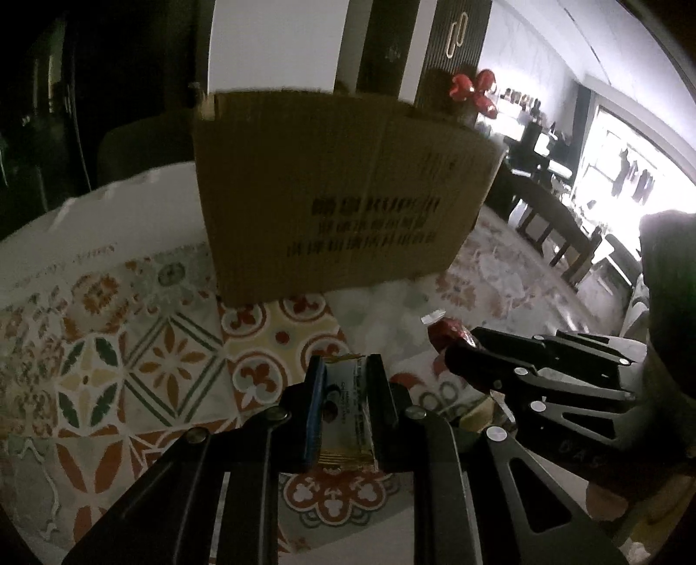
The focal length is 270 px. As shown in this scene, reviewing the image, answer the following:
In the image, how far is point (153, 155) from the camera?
37.6cm

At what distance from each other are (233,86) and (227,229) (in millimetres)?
1151

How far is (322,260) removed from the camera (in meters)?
0.197

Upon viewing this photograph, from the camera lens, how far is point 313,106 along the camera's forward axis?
0.108 meters

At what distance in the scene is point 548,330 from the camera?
24.3 centimetres

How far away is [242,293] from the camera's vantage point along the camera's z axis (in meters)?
0.194

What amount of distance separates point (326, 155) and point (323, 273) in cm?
9.7

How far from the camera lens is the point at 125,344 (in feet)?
0.528

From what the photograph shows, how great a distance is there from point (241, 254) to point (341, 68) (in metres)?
3.881

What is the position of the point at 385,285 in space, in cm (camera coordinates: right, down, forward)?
(3.7, -1.0, 24.9)

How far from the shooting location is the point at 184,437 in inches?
2.60

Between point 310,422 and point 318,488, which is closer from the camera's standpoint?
point 310,422

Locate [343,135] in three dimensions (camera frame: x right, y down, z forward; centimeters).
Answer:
(-0.1, -8.7, 12.6)

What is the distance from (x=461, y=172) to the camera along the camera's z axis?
0.565 feet

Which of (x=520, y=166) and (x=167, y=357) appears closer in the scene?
(x=167, y=357)

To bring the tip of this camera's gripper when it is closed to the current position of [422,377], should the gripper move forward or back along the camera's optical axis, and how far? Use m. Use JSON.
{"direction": "forward", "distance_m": 0.058}

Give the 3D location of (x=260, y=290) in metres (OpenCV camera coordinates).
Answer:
(-0.065, -0.004, 0.199)

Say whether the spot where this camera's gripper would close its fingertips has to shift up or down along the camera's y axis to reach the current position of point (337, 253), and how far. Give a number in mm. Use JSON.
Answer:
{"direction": "up", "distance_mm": 66}

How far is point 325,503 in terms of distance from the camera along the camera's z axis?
4.75 inches

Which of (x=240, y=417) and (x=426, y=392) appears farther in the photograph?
(x=426, y=392)

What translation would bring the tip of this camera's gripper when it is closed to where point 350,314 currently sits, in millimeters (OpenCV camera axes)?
(5, -19, 89)

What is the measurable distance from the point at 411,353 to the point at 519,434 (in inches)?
4.87

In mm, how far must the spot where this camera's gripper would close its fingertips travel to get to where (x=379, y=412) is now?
48

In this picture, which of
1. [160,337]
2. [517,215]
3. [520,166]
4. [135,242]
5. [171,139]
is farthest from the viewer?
[520,166]

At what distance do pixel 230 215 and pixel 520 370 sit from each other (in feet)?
0.580

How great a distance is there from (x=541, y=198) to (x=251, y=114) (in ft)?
2.034

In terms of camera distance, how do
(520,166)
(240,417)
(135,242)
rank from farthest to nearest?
1. (520,166)
2. (135,242)
3. (240,417)
